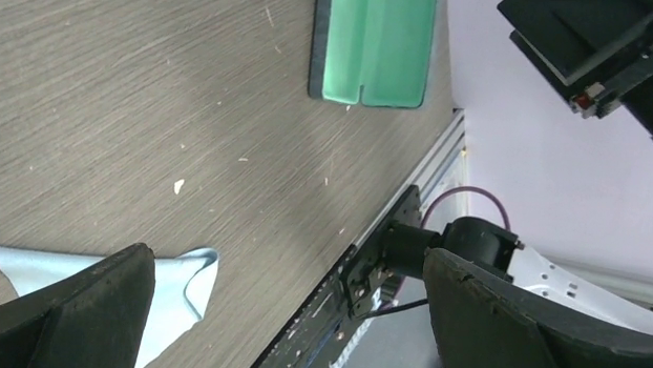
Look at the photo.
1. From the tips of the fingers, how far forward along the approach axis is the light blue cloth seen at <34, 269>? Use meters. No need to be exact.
Roughly 0.04 m.
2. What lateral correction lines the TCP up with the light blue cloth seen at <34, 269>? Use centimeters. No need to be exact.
It comes to 14 cm left.
